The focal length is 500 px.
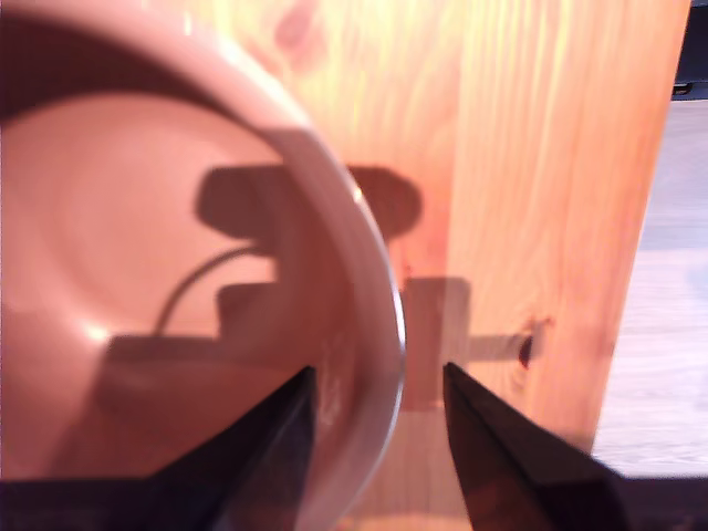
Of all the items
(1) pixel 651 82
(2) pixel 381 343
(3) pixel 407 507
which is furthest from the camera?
(3) pixel 407 507

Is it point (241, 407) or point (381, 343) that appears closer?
point (381, 343)

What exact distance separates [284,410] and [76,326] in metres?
0.16

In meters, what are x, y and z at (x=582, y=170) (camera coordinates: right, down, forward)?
(0.096, -0.040, 0.216)

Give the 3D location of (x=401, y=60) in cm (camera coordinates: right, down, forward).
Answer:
(1.7, -8.1, 19.9)

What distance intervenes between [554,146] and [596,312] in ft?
0.28

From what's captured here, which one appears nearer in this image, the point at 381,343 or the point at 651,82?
the point at 381,343

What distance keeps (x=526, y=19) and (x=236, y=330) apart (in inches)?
6.98

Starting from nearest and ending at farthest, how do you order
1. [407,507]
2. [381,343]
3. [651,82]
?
[381,343] < [651,82] < [407,507]

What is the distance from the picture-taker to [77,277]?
0.729ft

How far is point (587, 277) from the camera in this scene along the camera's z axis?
0.765 feet

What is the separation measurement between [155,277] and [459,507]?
0.21m

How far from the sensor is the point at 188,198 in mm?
211

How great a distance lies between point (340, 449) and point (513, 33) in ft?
0.55

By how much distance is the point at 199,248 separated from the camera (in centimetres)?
21.9

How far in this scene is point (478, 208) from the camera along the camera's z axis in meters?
0.22

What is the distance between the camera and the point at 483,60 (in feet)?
0.66

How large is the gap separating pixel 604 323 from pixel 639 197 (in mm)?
62

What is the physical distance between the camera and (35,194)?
20.6 cm

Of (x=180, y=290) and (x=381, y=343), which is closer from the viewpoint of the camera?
(x=381, y=343)

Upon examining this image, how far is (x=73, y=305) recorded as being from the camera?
224 mm

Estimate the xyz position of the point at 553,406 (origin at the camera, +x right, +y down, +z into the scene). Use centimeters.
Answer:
(10.1, 7.4, 25.9)

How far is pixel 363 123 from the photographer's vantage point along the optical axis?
0.682 feet
